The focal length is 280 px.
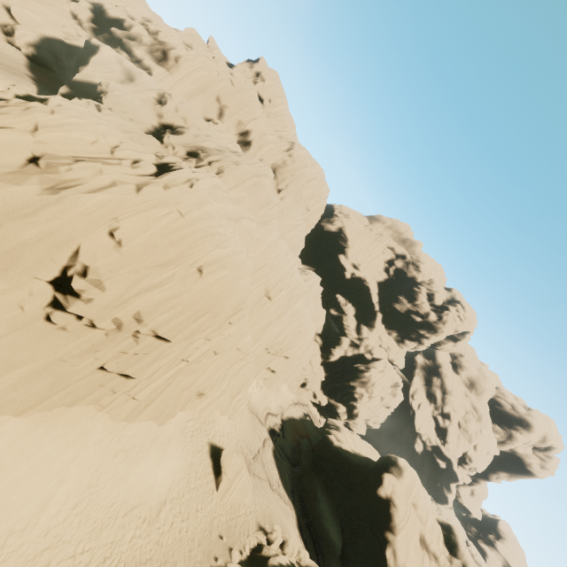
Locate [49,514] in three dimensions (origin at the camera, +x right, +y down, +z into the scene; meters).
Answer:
(-9.18, 9.04, 11.10)

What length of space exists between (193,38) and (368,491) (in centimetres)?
6371

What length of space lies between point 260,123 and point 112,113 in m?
24.2

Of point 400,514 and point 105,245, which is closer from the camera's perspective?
point 105,245

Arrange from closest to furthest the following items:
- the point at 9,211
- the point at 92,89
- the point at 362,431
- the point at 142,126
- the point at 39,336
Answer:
the point at 9,211 → the point at 39,336 → the point at 142,126 → the point at 92,89 → the point at 362,431

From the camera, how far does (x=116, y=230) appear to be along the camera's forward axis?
12.1m

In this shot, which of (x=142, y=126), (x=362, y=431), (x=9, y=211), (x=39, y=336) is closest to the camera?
(x=9, y=211)

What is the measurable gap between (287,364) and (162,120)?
3145cm

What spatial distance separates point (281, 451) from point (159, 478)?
18805 mm

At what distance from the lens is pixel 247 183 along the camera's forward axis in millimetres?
21688

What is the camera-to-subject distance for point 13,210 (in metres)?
9.91

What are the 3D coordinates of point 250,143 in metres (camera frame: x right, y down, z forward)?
(-4.56, -19.27, 38.91)

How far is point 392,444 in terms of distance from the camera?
200 ft

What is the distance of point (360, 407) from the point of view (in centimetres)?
5516

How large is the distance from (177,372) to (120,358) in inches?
223

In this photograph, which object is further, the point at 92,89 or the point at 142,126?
the point at 92,89

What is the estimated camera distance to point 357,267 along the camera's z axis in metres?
60.6

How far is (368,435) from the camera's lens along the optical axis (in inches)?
2447

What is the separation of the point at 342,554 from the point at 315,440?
41.1ft

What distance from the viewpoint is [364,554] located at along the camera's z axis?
27469 mm

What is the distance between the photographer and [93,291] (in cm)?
1137

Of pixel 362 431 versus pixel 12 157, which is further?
pixel 362 431

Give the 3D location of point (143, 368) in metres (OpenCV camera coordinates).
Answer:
(-6.86, 4.16, 13.94)
